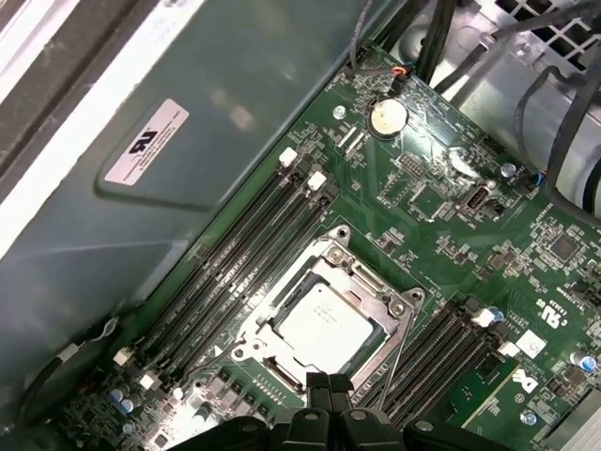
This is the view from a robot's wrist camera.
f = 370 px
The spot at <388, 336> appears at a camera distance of 20.9 centimeters.
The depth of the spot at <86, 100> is 7.2 centimeters.
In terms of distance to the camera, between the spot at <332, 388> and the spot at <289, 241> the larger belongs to the spot at <289, 241>.
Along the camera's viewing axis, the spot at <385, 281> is 21.4 centimeters out.
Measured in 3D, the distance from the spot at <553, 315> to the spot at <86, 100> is 24.2 centimeters.
